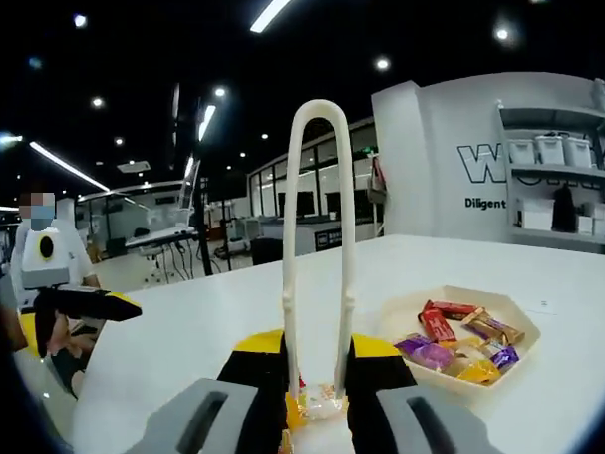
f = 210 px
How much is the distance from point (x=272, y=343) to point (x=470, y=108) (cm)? Just about 295.0 centimeters.
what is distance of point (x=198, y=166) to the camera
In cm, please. Depth: 66.0 centimeters.
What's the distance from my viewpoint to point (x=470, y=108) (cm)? Approximately 161.3 centimeters.
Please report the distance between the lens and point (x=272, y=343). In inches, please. 3.3 inches, roughly.
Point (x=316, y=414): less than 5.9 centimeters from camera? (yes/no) no
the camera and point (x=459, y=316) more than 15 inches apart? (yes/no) no
